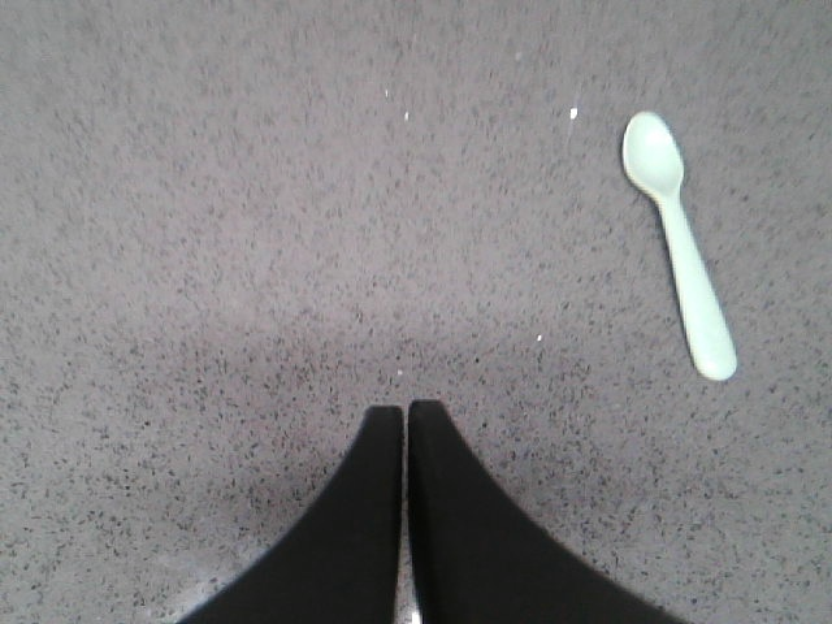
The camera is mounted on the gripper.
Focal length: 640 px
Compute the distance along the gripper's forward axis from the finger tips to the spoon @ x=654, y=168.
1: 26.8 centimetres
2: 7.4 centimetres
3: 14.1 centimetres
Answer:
1
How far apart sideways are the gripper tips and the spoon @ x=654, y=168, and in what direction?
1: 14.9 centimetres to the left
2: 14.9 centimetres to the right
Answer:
2
